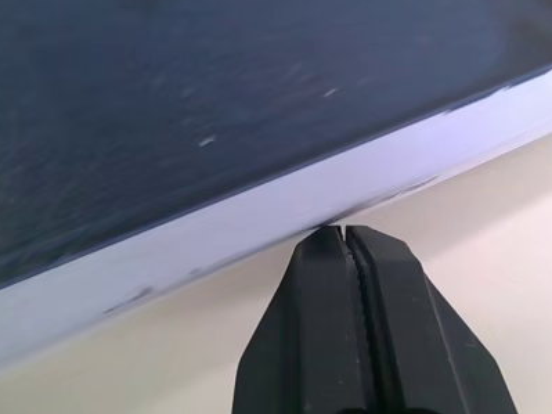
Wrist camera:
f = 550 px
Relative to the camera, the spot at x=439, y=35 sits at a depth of 98 mm.
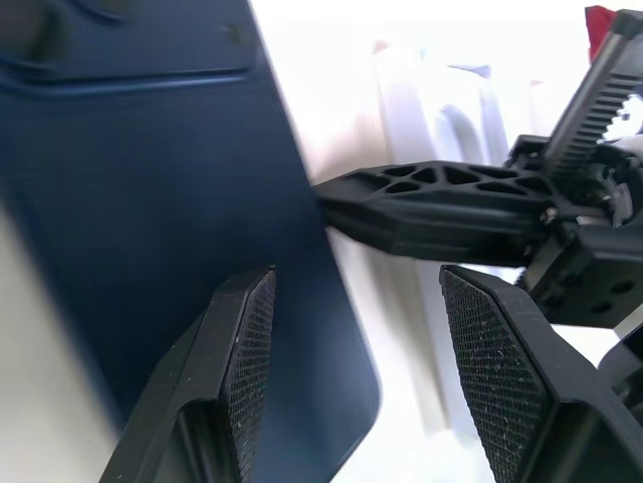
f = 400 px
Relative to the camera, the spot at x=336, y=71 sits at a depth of 153 mm.
